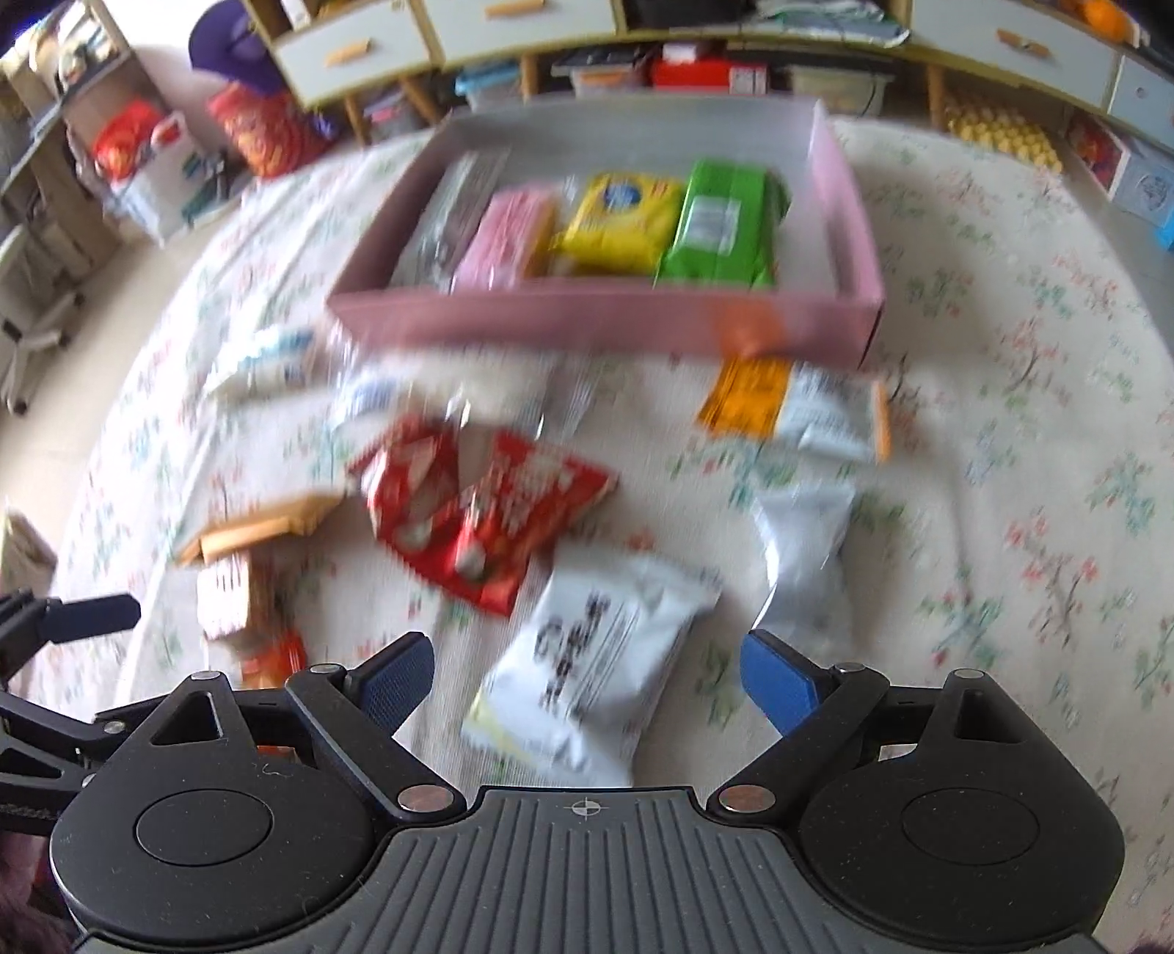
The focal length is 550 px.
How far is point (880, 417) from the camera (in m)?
0.190
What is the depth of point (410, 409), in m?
0.223
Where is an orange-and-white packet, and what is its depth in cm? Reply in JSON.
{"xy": [793, 408], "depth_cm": 19.4}
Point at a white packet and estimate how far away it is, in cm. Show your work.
Pixel: (594, 652)
Edges: (520, 627), (660, 694)
Span in pixels = √((660 − 520)² + (694 − 627)²) = 155 px
True span ≈ 5.1 cm
Distance from the camera = focal length × true span ÷ span in pixels = 550 × 5.1 ÷ 155 = 18.1 cm
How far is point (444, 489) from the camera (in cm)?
19.2
